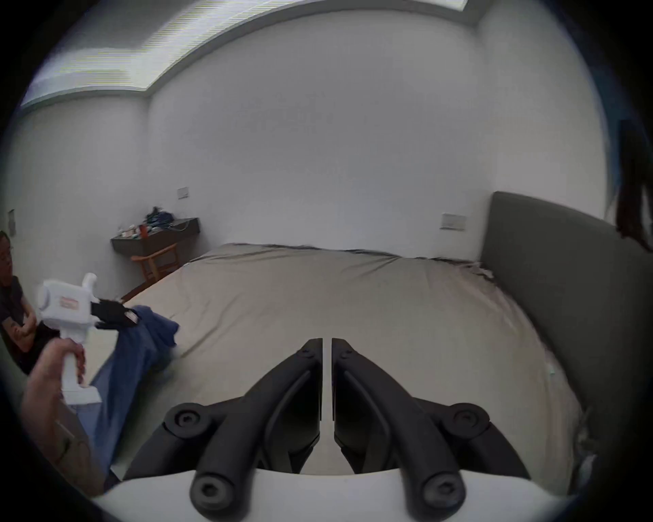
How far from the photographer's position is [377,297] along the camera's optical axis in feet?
2.59

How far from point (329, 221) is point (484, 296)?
3.305ft

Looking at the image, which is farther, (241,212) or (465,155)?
(241,212)

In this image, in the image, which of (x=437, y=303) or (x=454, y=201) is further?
(x=454, y=201)

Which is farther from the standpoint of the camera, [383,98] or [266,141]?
[266,141]

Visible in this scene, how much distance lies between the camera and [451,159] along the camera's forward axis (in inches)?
35.65

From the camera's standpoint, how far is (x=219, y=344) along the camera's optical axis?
53.1cm

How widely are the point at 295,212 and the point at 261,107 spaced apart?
2.651 feet

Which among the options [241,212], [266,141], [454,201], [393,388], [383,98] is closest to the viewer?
[393,388]

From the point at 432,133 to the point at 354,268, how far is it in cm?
94.6

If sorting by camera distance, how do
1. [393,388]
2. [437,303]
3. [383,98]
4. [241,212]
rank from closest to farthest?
[393,388] < [437,303] < [383,98] < [241,212]

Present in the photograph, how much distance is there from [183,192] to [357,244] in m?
1.63

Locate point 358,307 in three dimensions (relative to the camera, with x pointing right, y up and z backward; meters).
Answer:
(0.127, -0.179, -0.733)

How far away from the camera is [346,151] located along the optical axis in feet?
3.43

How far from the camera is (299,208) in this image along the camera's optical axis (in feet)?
4.11

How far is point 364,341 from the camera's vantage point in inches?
22.48

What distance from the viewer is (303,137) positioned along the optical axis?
1056 mm

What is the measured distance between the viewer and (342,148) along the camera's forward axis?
3.410 feet

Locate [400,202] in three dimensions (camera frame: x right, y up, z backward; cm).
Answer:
(45.1, 36.2, -109.5)

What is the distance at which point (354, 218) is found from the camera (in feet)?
3.94

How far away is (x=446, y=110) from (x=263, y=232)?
59.44 inches

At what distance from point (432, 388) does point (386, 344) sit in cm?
20.2

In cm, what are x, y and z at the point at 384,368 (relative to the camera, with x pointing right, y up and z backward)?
(16.0, -29.6, -46.9)
